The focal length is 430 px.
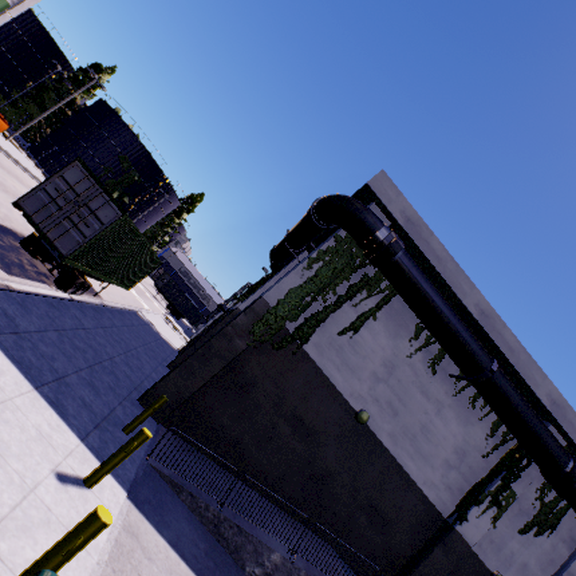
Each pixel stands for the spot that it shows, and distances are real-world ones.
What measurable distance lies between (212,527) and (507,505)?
1048 cm

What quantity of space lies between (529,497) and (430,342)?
645cm

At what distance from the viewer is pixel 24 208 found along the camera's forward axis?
12.6m

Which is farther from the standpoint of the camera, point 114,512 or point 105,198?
point 105,198

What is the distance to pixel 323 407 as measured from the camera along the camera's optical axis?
14.3 metres

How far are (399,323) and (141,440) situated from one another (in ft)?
34.1

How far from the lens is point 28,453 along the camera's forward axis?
19.4 ft

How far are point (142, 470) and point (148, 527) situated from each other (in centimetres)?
184

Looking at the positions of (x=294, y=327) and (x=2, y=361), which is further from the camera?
(x=294, y=327)

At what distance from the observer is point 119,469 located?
812cm

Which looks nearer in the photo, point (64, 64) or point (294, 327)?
point (294, 327)

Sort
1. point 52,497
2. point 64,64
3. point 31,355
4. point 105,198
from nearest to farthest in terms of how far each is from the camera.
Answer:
point 52,497
point 31,355
point 105,198
point 64,64

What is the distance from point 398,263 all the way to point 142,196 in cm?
5423

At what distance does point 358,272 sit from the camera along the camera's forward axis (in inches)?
586

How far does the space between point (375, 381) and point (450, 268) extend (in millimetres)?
4547

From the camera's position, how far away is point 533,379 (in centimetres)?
1472

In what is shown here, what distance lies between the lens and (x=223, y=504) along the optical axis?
10.3 metres

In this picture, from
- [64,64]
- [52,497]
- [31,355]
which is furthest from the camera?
[64,64]

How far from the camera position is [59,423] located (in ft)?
24.1

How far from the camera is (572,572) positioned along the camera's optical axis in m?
15.0

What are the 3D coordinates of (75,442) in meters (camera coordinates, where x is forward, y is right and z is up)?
(7.35, -3.69, -2.70)

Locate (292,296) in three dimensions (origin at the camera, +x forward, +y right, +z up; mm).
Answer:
(13715, 147, -288)

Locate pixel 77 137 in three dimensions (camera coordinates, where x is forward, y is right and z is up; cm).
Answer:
(5685, -2818, 2009)
